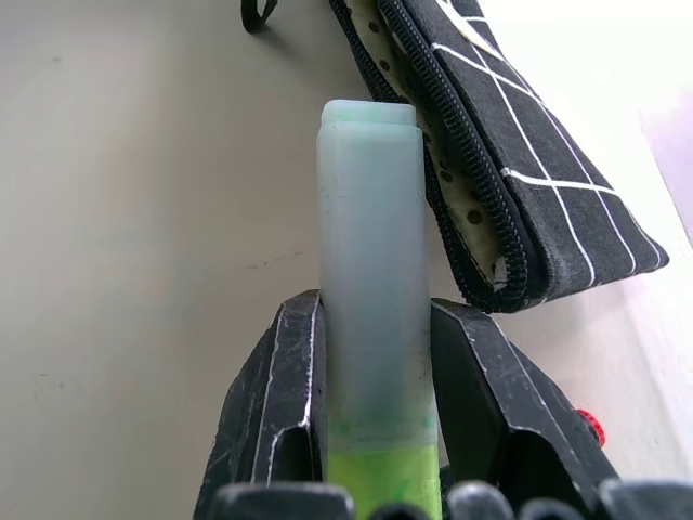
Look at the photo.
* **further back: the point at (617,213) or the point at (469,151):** the point at (617,213)
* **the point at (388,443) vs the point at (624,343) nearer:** the point at (388,443)
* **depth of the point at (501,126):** 10.3 cm
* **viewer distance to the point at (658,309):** 18.4 cm
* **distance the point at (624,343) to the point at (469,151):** 13.4 cm
